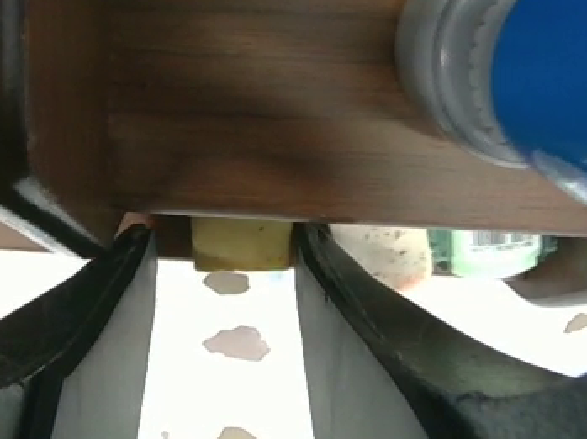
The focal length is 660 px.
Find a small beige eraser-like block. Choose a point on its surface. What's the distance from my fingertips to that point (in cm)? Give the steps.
Where the fingertips would meet: pixel (222, 239), depth ≈ 14.9 cm
Small beige eraser-like block: pixel (227, 243), depth ≈ 13.4 cm
Forward = object depth - fingertip depth = 13.4 - 14.9 = -1.5 cm
Right of the fingertips ≈ 0.1 cm
Down from the fingertips ≈ -0.1 cm
Distance = sqrt(forward^2 + right^2 + down^2) = sqrt((-1.5)^2 + 0.1^2 + (-0.1)^2) = 1.5 cm
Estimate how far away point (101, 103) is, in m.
0.10
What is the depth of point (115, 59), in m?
0.10
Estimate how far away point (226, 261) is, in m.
0.14
